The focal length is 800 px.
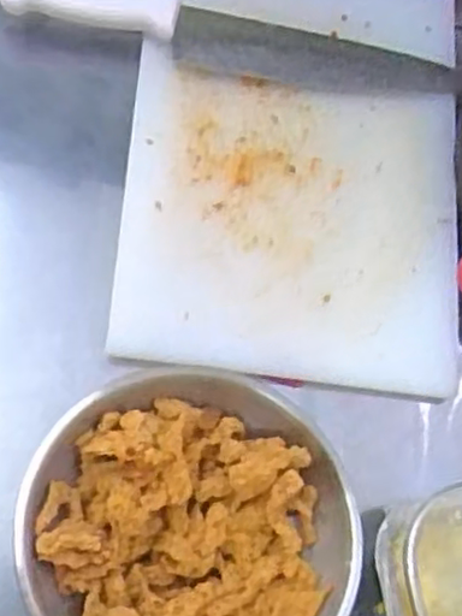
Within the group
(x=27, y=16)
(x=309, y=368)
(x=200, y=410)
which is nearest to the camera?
(x=200, y=410)

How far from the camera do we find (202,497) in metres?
0.484

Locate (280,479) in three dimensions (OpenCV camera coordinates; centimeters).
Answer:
(3.0, 10.2, 47.1)

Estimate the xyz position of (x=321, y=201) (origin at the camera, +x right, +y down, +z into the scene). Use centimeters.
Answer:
(6.6, -7.7, 59.7)

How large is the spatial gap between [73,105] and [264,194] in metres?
0.157

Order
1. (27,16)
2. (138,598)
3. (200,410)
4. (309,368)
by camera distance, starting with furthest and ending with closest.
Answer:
(27,16) > (309,368) > (200,410) > (138,598)

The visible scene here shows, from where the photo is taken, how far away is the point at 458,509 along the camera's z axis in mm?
494

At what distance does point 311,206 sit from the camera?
1.947 feet

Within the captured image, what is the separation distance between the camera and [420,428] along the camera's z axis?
58.3 centimetres

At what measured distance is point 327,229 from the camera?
0.591 metres

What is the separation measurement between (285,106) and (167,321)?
7.61 inches

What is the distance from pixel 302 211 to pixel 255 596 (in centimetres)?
27.4

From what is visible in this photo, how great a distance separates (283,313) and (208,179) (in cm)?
11.1

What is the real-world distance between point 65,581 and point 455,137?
432 mm

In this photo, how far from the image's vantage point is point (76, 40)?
2.070ft

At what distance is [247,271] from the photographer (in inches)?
22.64

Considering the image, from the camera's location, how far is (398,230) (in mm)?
601

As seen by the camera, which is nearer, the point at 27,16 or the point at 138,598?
the point at 138,598

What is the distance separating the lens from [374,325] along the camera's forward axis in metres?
0.577

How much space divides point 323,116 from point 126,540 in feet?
1.150

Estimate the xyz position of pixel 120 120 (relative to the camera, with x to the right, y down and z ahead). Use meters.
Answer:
(-0.080, -0.134, 0.588)

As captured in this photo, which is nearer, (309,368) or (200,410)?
(200,410)

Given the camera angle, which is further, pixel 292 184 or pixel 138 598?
pixel 292 184
